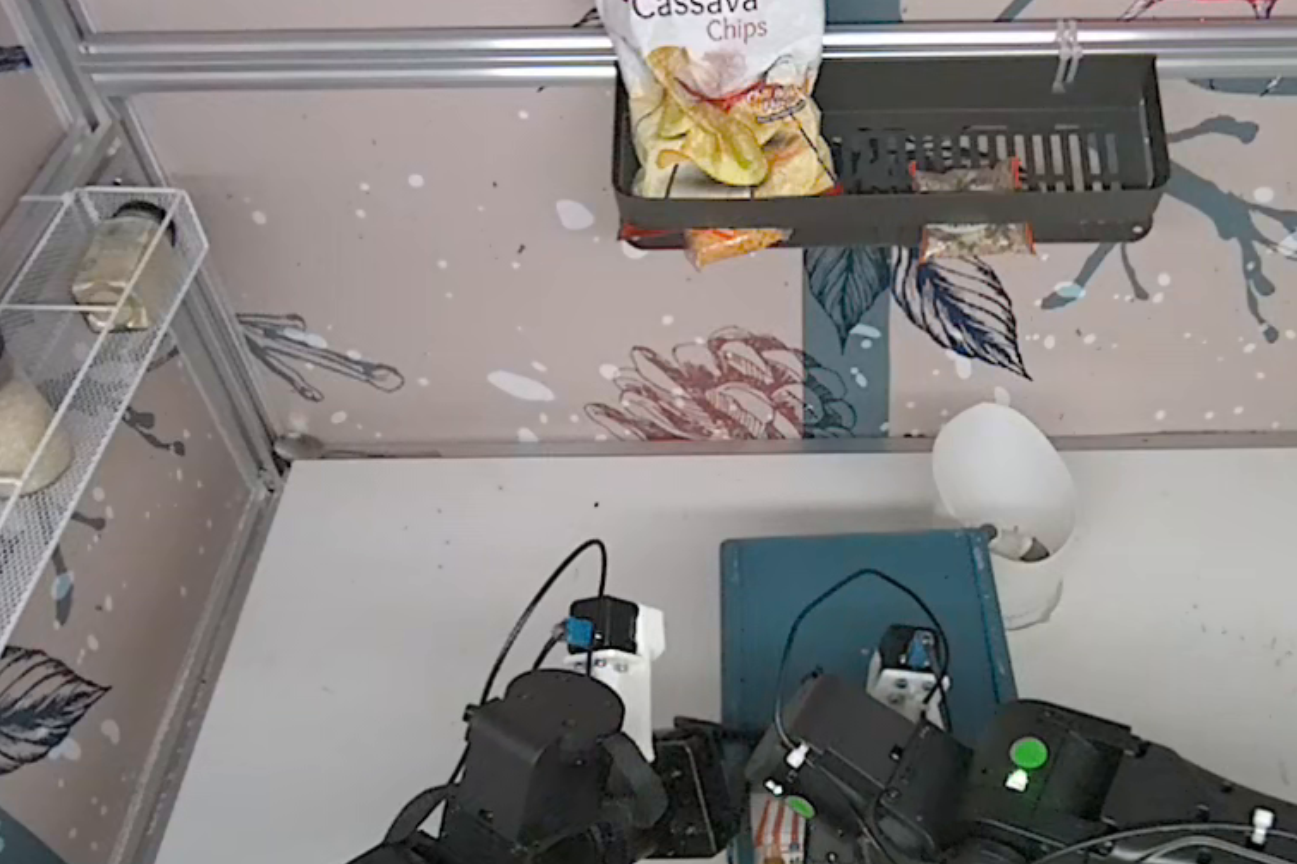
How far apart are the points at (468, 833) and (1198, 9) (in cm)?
81.9
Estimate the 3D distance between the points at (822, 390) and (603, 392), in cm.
21.6
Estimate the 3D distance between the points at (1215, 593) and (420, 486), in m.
0.755
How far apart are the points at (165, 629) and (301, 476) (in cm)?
19.0
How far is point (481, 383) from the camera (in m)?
1.224
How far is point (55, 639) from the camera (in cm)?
95.2
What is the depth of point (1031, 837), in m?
0.498
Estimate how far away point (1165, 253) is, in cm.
115.0
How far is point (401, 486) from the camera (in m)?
1.225
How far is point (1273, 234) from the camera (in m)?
1.132
